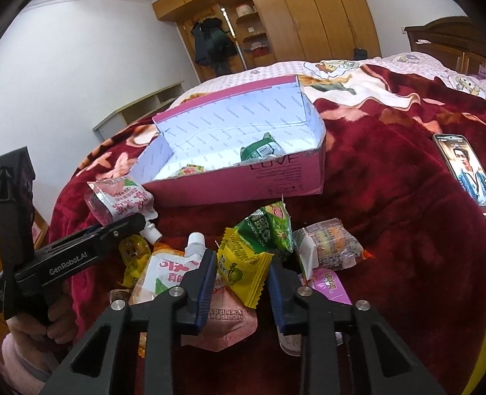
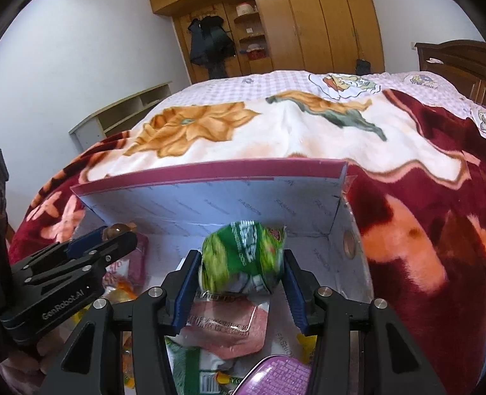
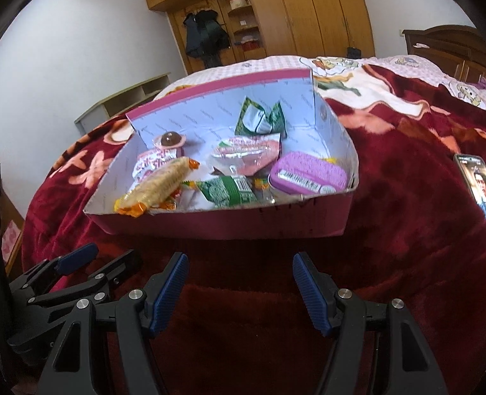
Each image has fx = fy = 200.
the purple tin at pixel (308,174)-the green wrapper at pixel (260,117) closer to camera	the purple tin
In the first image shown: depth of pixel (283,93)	10.3 in
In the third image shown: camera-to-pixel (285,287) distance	4.6 in
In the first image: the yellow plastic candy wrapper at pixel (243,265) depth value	4.1 in
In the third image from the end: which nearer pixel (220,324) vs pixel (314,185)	pixel (220,324)
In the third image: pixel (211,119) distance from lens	10.1 in
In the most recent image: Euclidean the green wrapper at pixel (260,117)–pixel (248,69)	30.2 in
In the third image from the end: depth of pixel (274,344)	3.8 in
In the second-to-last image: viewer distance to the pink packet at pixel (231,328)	3.6 in
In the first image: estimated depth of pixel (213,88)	35.3 in
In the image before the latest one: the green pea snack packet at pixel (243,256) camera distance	3.9 in
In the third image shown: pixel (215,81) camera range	8.4 in
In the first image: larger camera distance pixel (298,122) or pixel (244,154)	pixel (298,122)
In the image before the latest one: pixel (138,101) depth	55.0 in
